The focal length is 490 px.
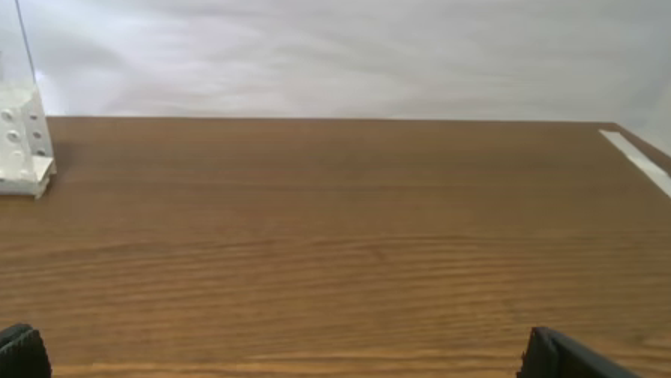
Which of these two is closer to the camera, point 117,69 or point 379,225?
point 379,225

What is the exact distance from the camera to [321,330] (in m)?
0.33

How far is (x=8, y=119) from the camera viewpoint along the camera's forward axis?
378 millimetres

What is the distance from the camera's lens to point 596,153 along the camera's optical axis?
64.1cm

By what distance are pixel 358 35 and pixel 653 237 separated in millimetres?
372

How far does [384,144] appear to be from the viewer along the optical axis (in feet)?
1.96

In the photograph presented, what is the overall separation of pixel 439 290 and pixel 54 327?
10.87 inches

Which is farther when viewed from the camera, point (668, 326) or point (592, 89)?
point (592, 89)

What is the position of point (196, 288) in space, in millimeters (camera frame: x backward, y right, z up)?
(-350, -102, -73)

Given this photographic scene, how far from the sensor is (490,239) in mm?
450

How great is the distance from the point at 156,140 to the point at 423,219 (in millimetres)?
308

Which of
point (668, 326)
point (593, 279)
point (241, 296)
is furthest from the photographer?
point (593, 279)

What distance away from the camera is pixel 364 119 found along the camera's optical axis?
2.163ft

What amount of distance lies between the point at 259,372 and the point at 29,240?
0.23 meters

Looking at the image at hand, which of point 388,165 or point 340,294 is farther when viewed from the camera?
point 388,165

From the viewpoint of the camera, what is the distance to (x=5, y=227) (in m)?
0.38

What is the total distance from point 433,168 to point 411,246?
154mm

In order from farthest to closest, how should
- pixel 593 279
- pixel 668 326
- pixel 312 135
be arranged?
pixel 312 135 → pixel 593 279 → pixel 668 326

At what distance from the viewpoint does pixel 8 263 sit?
34.3 centimetres

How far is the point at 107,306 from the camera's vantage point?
32.2 cm

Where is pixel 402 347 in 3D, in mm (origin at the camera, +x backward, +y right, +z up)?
(-328, 44, -105)

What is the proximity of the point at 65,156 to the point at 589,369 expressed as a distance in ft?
1.72

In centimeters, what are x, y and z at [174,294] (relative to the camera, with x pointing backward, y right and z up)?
(-34.1, -11.6, -7.6)
